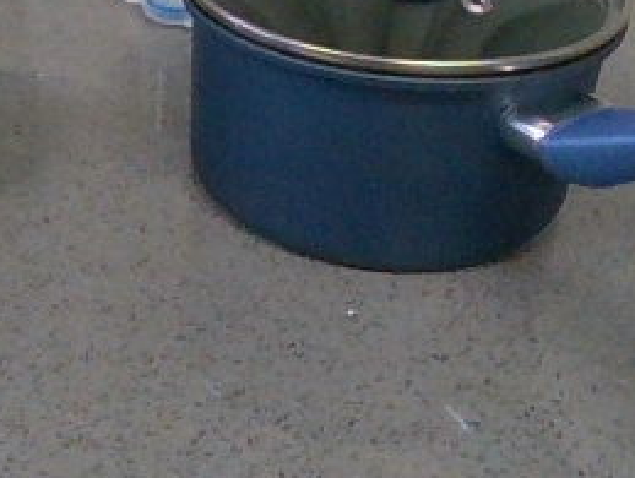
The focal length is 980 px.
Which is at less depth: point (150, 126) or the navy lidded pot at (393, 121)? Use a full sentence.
Between point (150, 126) and the navy lidded pot at (393, 121), the one that comes first in depth is the navy lidded pot at (393, 121).
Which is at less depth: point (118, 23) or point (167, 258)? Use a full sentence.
Between point (118, 23) and point (167, 258), the one that comes first in depth is point (167, 258).
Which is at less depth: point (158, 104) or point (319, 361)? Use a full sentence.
Between point (158, 104) and point (319, 361), the one that comes first in depth is point (319, 361).
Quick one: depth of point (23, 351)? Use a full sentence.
The estimated depth of point (23, 351) from the camera is 12.6 inches.
